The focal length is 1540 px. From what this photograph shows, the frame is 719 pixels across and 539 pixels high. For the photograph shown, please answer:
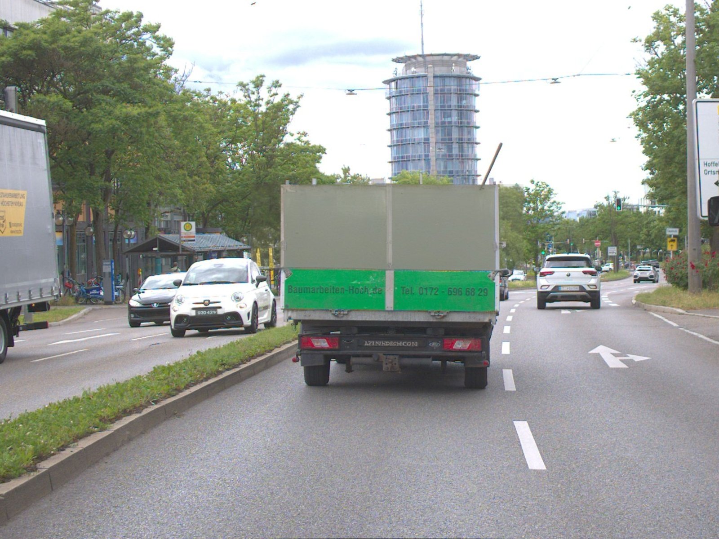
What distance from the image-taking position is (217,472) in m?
10.4

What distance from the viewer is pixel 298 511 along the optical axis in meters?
8.94

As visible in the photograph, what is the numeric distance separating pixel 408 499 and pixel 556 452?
254cm

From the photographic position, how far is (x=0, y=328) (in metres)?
22.4

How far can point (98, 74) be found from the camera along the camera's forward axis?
2471 inches

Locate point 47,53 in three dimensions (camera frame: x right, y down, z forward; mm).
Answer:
(-11646, -8038, 57668)

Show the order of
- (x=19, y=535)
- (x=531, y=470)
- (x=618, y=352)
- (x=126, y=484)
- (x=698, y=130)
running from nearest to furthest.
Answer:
1. (x=19, y=535)
2. (x=126, y=484)
3. (x=531, y=470)
4. (x=618, y=352)
5. (x=698, y=130)

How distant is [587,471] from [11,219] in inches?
547

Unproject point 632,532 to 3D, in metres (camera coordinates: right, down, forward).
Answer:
(1.48, 1.42, 8.36)

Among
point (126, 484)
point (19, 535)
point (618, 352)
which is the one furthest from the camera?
point (618, 352)

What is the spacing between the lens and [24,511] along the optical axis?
8313mm

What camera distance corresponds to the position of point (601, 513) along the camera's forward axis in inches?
355

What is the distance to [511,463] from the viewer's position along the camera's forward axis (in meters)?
11.0

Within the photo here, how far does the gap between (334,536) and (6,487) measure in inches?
74.5

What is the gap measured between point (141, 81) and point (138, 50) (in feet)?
23.1

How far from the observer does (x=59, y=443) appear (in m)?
10.3

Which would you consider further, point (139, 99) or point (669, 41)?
point (139, 99)

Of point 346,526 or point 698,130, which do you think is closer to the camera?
point 346,526

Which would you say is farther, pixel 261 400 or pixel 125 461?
pixel 261 400

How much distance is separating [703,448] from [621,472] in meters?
1.46

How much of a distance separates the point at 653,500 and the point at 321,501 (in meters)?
2.05

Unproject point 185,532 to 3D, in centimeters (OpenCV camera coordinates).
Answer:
(-93, 140, 826)

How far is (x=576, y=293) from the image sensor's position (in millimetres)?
42055
